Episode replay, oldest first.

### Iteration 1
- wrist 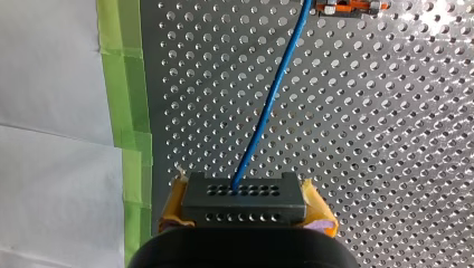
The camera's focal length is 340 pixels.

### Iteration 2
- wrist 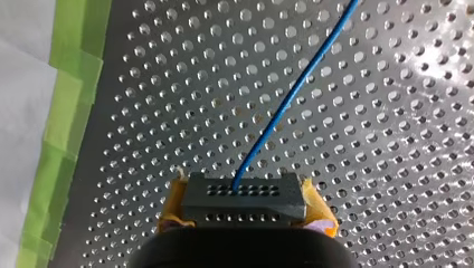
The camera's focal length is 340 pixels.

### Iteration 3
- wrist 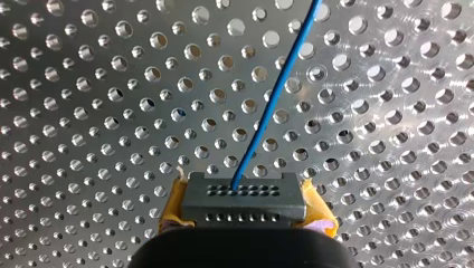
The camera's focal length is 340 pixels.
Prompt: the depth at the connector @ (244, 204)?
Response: 0.120 meters.

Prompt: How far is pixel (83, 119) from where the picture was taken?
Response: 0.217 meters.

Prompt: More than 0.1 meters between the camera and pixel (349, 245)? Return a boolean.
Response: True

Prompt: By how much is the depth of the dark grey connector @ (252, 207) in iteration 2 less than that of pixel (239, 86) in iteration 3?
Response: 0.079 meters.

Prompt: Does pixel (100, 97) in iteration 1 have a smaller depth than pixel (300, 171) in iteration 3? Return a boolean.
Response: False

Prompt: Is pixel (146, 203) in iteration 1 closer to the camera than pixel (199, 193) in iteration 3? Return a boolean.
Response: False

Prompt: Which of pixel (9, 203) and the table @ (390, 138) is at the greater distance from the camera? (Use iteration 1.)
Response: Pixel (9, 203).

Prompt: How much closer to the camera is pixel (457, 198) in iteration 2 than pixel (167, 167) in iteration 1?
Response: 0.133 meters.

